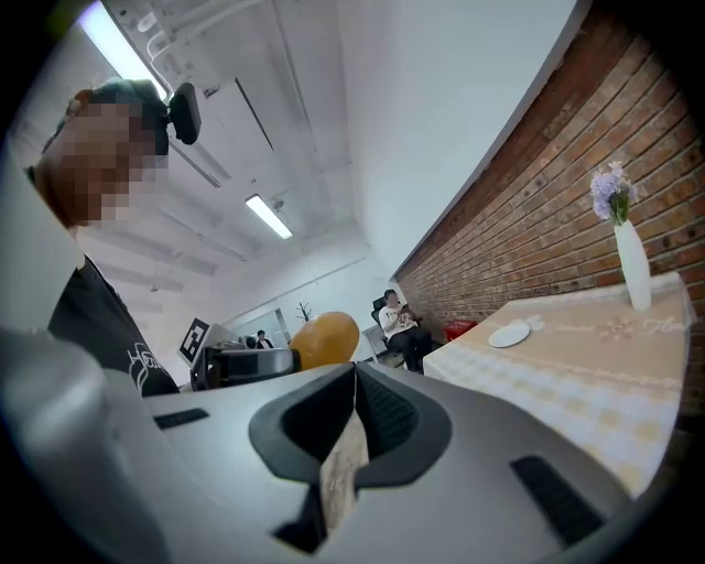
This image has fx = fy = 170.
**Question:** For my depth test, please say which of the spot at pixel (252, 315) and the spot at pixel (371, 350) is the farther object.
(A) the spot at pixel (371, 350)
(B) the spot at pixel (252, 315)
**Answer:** (B)

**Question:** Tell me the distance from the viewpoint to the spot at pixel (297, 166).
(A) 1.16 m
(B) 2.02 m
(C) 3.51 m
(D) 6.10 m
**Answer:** (B)

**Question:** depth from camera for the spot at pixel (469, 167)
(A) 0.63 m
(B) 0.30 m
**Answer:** (A)

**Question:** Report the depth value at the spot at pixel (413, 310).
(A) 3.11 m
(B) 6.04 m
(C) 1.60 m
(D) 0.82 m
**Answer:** (A)

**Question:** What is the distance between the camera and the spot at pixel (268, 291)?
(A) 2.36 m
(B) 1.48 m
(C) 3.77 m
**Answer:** (C)

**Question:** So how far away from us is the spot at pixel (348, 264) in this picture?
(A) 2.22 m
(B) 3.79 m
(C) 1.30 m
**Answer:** (B)

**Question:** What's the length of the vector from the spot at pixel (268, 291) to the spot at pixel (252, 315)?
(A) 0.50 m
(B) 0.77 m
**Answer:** (B)

